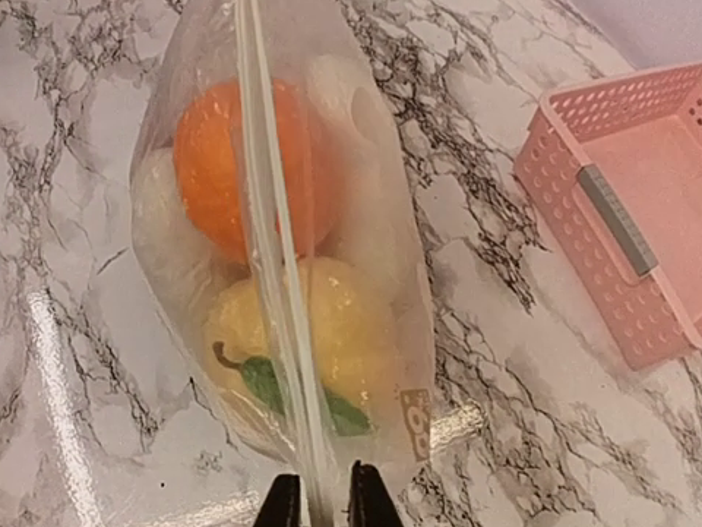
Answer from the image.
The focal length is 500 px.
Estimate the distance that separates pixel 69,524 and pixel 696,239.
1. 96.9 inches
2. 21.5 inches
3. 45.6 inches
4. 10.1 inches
2

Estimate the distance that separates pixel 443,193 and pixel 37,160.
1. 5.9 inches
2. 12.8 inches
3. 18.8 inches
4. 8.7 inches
2

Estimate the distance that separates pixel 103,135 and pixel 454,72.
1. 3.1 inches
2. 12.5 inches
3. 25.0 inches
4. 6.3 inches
2

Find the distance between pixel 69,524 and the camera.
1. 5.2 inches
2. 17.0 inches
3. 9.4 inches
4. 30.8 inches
3

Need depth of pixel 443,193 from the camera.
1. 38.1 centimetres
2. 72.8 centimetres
1

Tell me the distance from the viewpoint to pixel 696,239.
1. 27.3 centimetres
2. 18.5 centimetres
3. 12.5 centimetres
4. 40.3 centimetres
4

